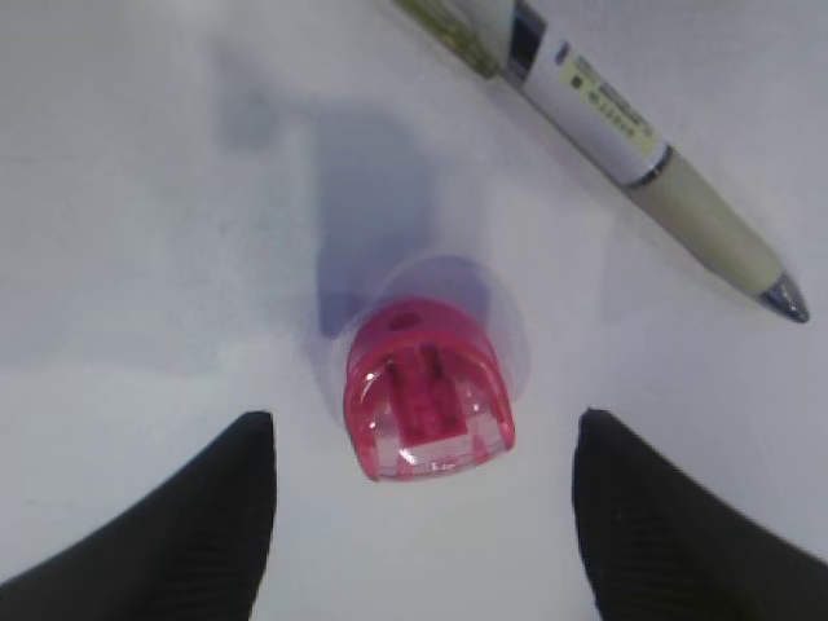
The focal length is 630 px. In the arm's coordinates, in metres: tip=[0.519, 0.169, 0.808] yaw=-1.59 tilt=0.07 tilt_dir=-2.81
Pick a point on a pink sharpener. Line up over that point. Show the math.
Pink sharpener: pixel (428, 390)
Where the gripper would land: (424, 398)
Gap right in the picture ≈ 0.001 m
Gap up in the picture ≈ 0.002 m
Picture right, in the arm's axes = (cos(yaw), sin(yaw)) = (cos(-1.59), sin(-1.59)) = (-0.019, -1.000)
Picture up, in the arm's axes = (-sin(yaw), cos(yaw)) = (1.000, -0.019)
Move = gap right × picture right + gap up × picture up = 0.001 × (-0.019, -1.000) + 0.002 × (1.000, -0.019) = (0.002, -0.001) m
Target = tip + move = (0.519, 0.169) + (0.002, -0.001) = (0.521, 0.168) m
Length of the move = √(0.002² + (-0.001)²) = 0.002 m
Lined up to begin with (within 0.02 m)? 0.002 < 0.02, so yes
